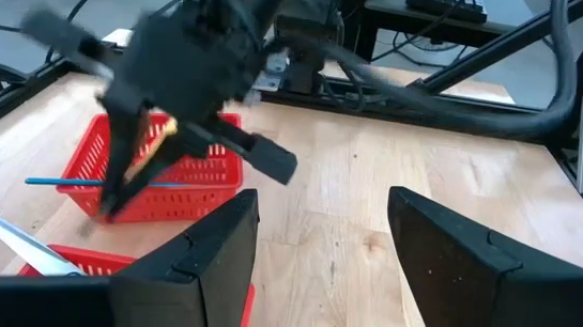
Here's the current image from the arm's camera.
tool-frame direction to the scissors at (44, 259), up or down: Down.
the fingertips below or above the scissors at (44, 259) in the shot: Above.
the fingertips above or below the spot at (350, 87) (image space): Below.
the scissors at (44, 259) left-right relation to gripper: Left.
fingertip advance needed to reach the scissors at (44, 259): 91 mm.
